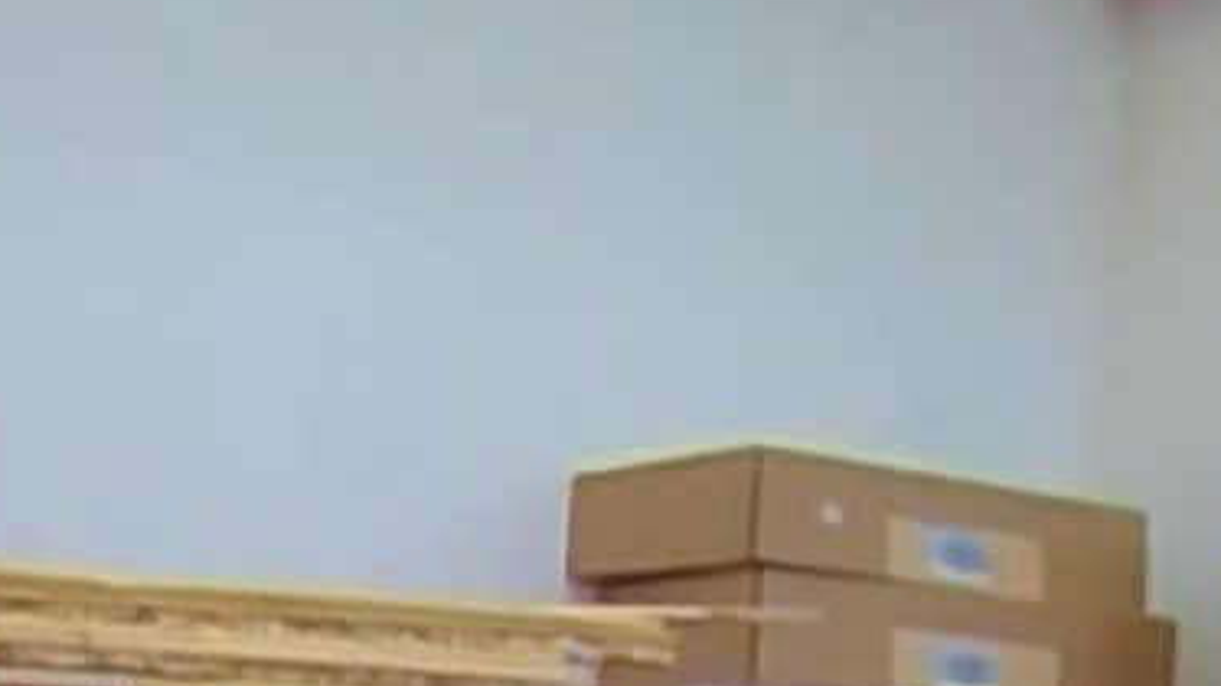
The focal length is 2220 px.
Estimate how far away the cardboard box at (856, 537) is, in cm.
157.7
